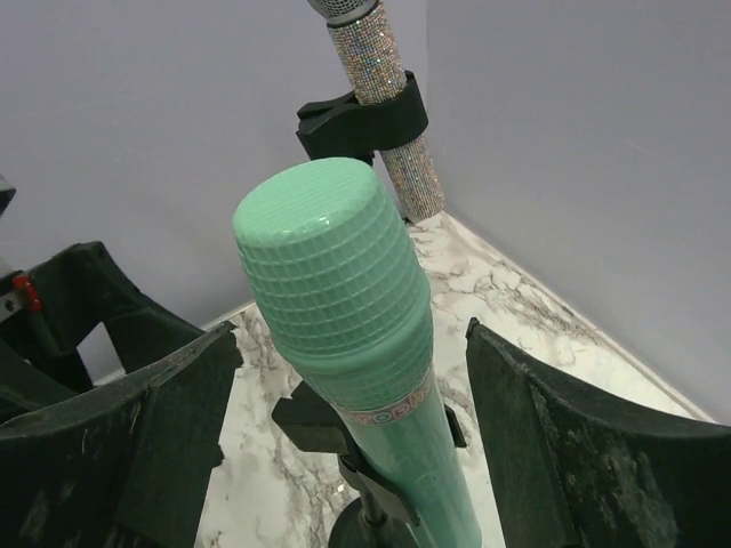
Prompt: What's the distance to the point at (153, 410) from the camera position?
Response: 0.090 m

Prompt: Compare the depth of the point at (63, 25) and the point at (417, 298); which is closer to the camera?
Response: The point at (417, 298)

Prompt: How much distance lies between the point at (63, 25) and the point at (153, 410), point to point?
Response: 0.428 m

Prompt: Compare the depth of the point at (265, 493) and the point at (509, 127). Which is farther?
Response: The point at (509, 127)

